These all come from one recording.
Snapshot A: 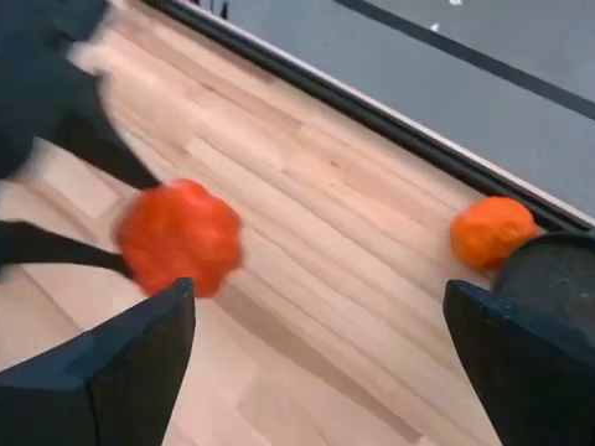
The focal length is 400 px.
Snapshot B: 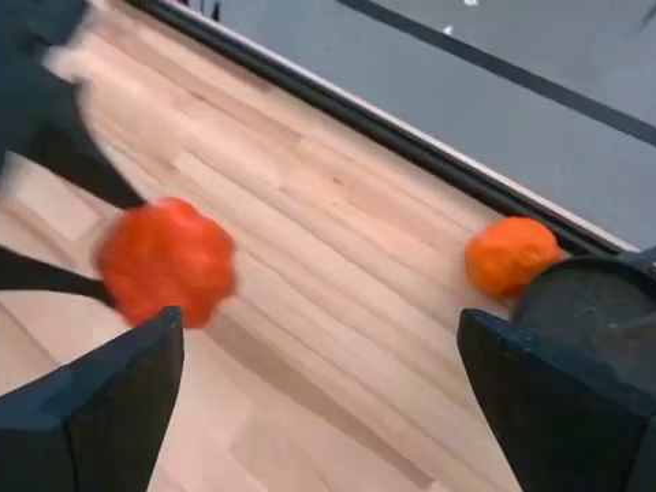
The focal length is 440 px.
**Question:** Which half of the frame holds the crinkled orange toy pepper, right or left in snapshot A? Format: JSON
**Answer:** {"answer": "left"}

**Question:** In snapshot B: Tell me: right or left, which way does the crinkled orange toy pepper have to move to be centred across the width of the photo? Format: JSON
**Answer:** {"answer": "right"}

